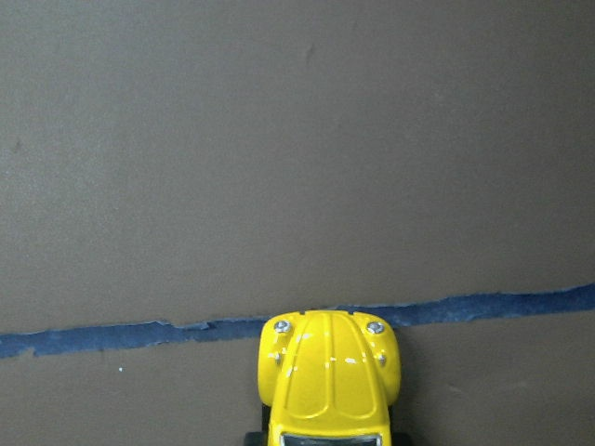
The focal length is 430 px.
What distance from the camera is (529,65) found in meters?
0.172

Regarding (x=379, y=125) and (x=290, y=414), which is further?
(x=379, y=125)

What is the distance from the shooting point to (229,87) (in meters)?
0.177

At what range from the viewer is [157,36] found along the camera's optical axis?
0.593 feet

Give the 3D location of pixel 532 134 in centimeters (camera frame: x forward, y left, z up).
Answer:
(16.9, -9.2, 3.6)

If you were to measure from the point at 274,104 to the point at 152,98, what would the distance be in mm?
50

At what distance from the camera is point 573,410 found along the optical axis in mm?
156

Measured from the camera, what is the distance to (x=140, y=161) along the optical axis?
175mm

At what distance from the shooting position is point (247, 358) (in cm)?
16.4

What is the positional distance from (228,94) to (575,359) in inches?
6.58

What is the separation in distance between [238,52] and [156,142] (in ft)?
0.164

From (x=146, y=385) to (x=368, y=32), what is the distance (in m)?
0.165

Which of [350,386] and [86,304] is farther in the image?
[86,304]

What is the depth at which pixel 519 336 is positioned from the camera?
16.0cm

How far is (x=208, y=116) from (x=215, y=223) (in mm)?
44

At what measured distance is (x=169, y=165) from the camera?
6.85 inches

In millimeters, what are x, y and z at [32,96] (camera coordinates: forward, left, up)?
(180, 111, 54)

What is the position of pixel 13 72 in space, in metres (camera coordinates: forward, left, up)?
(0.182, 0.120, 0.065)

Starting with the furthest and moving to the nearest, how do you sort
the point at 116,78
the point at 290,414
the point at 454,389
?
the point at 116,78
the point at 454,389
the point at 290,414

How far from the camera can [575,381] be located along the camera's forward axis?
157 millimetres

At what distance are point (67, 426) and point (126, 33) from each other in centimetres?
15.9

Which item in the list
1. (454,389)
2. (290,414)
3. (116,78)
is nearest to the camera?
(290,414)
